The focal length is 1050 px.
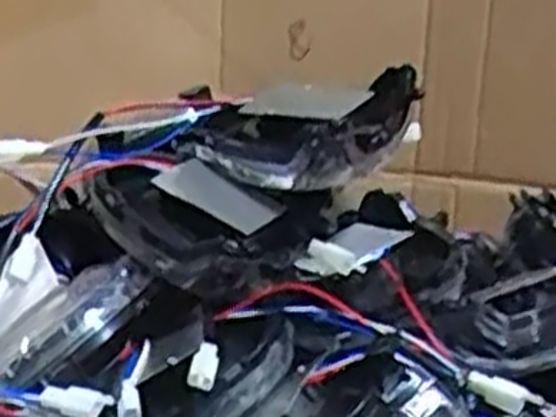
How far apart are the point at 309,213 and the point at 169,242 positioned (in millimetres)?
96

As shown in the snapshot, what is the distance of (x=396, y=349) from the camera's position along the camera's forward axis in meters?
0.542

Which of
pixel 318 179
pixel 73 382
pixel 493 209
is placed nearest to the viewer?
pixel 73 382

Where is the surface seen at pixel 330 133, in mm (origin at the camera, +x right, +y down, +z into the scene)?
(31, -44, 617)

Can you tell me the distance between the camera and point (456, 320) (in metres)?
0.581

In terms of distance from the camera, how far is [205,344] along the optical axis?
56.2 cm

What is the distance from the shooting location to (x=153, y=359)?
0.611 metres

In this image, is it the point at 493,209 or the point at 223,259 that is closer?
the point at 223,259

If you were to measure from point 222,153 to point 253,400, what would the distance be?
170mm

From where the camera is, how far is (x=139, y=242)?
2.014 feet

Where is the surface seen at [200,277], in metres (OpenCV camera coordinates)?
(-0.045, 0.040, 0.601)

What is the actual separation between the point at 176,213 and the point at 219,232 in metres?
0.041

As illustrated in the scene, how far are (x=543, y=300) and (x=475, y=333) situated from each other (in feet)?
0.195

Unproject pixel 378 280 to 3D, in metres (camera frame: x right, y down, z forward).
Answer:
(0.062, 0.045, 0.652)

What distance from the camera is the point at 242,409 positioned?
55.6 centimetres

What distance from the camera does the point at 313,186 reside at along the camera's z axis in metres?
0.640

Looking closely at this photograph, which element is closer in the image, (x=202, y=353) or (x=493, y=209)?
(x=202, y=353)

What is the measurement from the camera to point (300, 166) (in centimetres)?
63.0

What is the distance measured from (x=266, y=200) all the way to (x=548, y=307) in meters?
0.181

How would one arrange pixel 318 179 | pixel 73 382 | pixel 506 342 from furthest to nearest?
pixel 318 179 → pixel 506 342 → pixel 73 382

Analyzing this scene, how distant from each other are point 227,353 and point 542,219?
0.937ft

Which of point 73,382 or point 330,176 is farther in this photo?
point 330,176

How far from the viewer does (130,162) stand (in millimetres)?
651
